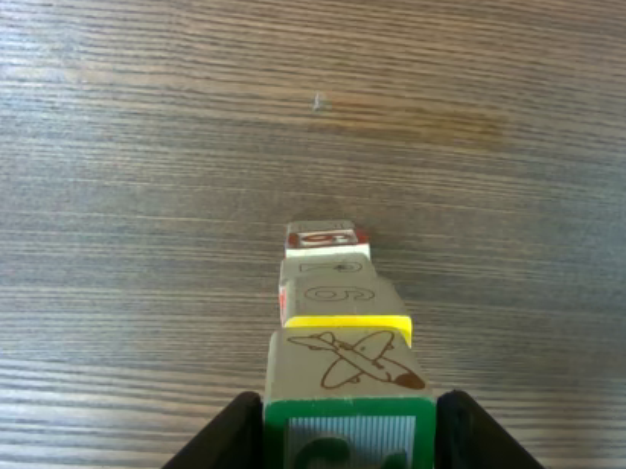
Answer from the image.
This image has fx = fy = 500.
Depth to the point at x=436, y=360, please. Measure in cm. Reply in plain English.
The estimated depth of the point at x=436, y=360 from the camera is 24.4 cm.
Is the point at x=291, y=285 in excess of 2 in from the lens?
Yes.
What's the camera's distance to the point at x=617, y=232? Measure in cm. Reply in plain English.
The point at x=617, y=232 lies at roughly 23.3 cm from the camera.
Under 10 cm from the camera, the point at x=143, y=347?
No.
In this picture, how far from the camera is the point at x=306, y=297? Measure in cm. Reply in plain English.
In camera coordinates, the point at x=306, y=297 has a depth of 12.9 cm.
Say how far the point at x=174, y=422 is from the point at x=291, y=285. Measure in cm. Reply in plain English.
The point at x=174, y=422 and the point at x=291, y=285 sit about 14.7 cm from each other.
